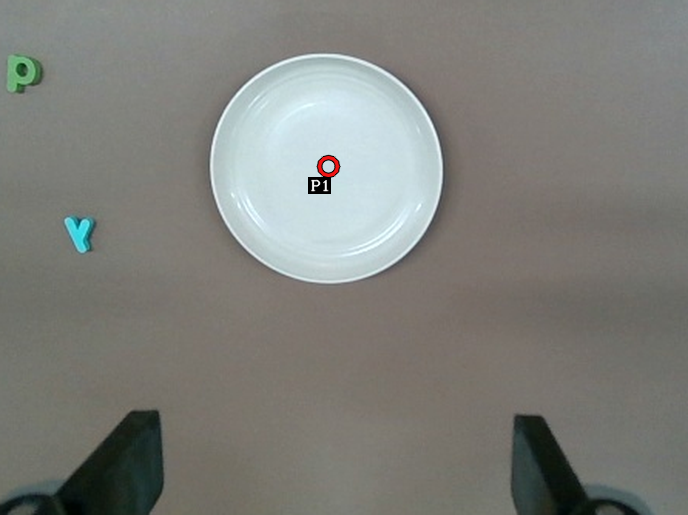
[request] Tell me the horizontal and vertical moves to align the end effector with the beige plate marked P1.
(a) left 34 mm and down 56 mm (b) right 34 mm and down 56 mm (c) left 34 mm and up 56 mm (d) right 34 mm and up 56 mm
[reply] c
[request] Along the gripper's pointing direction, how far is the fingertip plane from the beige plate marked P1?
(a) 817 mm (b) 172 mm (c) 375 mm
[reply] c
